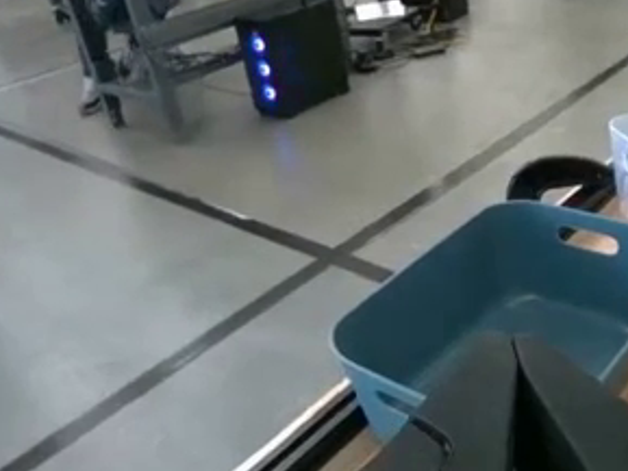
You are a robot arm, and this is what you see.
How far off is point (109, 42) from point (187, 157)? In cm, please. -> The distance is about 97.7 centimeters.
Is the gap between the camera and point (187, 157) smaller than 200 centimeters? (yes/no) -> No.
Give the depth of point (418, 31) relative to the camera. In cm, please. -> Approximately 460.6 centimeters.
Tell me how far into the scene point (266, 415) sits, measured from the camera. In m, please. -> Roughly 1.753 meters.
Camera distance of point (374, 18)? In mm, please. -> Approximately 4482 millimeters.
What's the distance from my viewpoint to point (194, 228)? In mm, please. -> 2769 millimeters from the camera.
